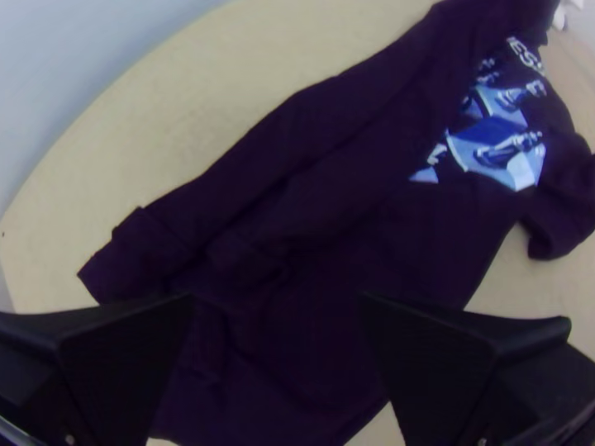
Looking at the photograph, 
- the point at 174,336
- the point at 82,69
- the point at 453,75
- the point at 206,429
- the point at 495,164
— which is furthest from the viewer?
the point at 82,69

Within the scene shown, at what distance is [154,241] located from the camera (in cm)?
16.1

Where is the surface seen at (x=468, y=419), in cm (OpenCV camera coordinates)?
(4.1, 4.5, 4.6)

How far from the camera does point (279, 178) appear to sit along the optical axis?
0.633 feet

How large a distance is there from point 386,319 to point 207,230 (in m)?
0.129

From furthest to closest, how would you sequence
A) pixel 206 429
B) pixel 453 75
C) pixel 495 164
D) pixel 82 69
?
pixel 82 69
pixel 453 75
pixel 495 164
pixel 206 429

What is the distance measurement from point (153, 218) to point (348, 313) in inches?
5.47

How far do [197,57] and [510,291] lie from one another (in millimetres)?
393

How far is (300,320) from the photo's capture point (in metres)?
0.177

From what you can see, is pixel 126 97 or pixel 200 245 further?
pixel 126 97

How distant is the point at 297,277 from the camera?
0.607ft

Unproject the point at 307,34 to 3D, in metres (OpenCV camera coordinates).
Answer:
(0.015, -0.214, 0.273)

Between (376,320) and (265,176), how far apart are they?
127 mm

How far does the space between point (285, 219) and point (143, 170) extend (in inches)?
5.95

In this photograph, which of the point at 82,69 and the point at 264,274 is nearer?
the point at 264,274

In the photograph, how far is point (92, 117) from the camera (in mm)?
258

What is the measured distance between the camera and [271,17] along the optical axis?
28.6 centimetres

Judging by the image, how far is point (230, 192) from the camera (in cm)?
18.5

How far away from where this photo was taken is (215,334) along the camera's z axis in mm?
168

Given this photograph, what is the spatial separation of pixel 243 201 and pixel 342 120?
9.6cm

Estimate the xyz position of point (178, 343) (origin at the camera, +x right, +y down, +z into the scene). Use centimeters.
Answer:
(-4.2, 4.3, 8.9)

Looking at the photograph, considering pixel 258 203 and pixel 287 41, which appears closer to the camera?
pixel 258 203

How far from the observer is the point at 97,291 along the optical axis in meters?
0.142
